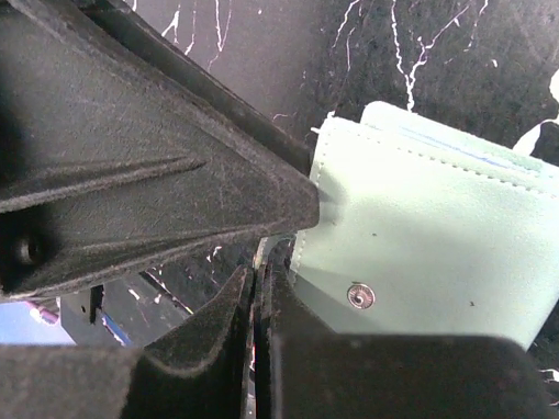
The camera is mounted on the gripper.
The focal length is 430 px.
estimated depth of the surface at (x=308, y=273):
14.1 cm
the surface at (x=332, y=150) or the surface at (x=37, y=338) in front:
the surface at (x=332, y=150)
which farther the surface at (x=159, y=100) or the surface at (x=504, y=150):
the surface at (x=504, y=150)
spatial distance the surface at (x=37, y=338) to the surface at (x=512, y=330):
45.2 cm
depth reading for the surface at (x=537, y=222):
10.9 cm
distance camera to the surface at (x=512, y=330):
11.9 cm
